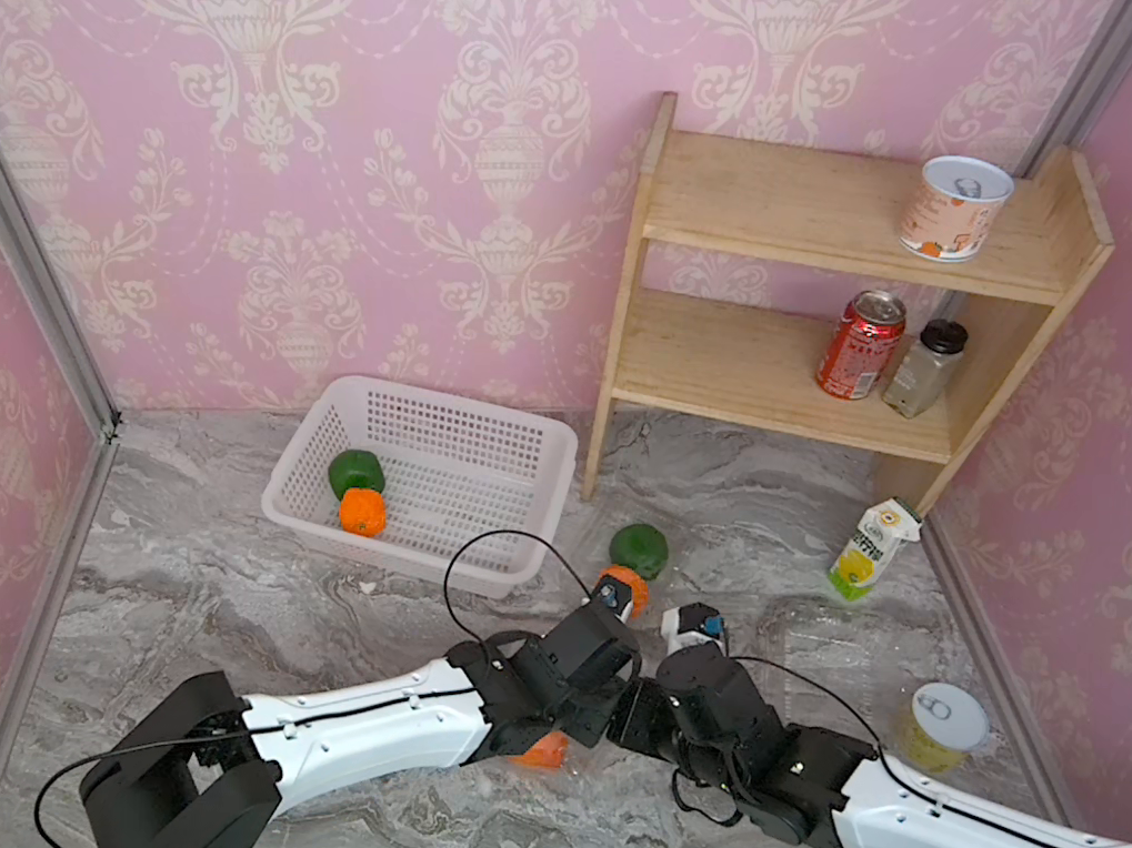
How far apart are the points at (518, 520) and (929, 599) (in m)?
0.522
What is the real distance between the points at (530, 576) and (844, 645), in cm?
39.5
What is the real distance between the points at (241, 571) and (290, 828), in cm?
33.6
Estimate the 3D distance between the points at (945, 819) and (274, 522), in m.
0.718
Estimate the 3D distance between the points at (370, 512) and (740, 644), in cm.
48.0
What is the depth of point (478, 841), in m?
0.849
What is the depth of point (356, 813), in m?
0.868
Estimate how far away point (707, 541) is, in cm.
108.6
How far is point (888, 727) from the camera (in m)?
0.918
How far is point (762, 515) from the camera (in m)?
1.114
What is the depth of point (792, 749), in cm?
63.1
